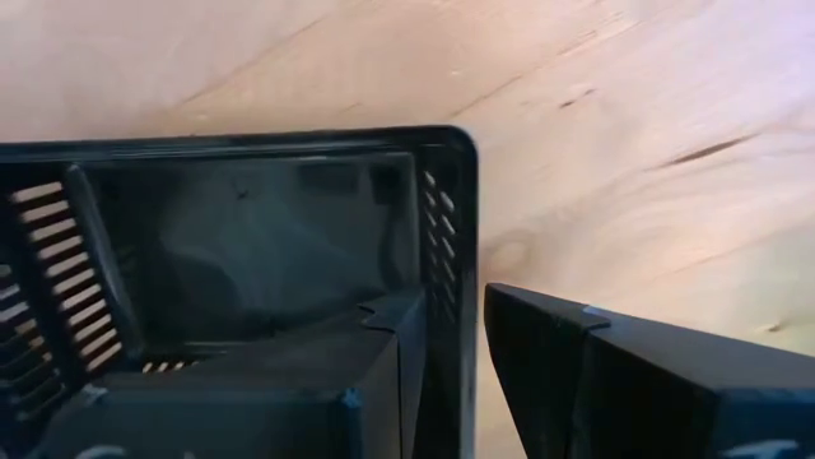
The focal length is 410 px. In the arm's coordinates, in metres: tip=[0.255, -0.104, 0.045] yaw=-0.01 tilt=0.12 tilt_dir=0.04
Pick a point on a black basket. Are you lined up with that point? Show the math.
Black basket: at (372, 190)
Spot straight below the gripper: (420, 233)
Gap right in the picture ~ -0.018 m
Gap up in the picture ~ 0.017 m
Picture right, in the arm's axes = (cos(yaw), sin(yaw)) = (cos(-0.01), sin(-0.01)) = (1.000, -0.010)
Picture up, in the arm's axes = (-sin(yaw), cos(yaw)) = (0.010, 1.000)
Move = gap right * picture right + gap up * picture up = -0.018 * (1.000, -0.010) + 0.017 * (0.010, 1.000) = (-0.018, 0.017) m
Goal = tip + move = (0.255, -0.104) + (-0.018, 0.017) = (0.237, -0.087) m
Length of the move = sqrt((-0.018)**2 + 0.017**2) = 0.025 m
Lined up (within 0.02 m)? 0.025 >= 0.02, so no
